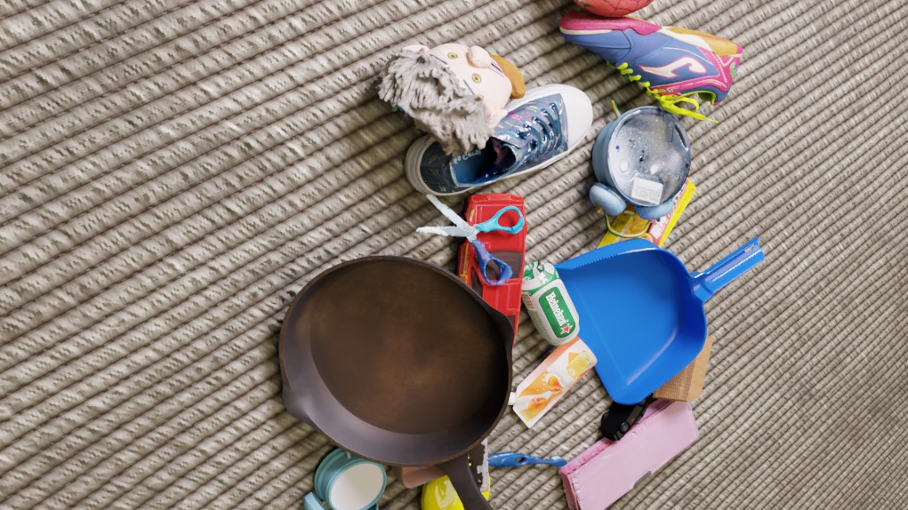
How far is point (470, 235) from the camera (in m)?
0.846
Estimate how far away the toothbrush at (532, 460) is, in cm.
105.2
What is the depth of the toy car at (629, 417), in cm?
112.6
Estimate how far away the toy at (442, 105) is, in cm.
79.6
